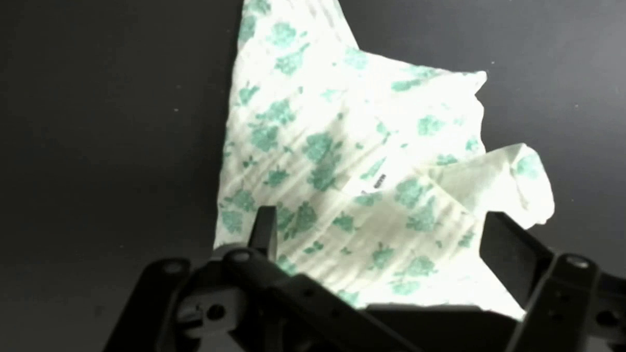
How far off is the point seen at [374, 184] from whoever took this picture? 18.1 cm
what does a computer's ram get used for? it temporarily holds the data and programs the computer is using right now.
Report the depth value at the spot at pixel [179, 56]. 20.7 cm
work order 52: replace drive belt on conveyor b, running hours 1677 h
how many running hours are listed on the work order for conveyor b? it lists 1677 h.
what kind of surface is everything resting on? it's a plain, dark, nearly black surface.
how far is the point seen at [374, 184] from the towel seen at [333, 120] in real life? 3.6 cm
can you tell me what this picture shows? a crumpled white cloth with a green floral pattern is lying on a dark surface, with black gripper parts along the bottom edge.
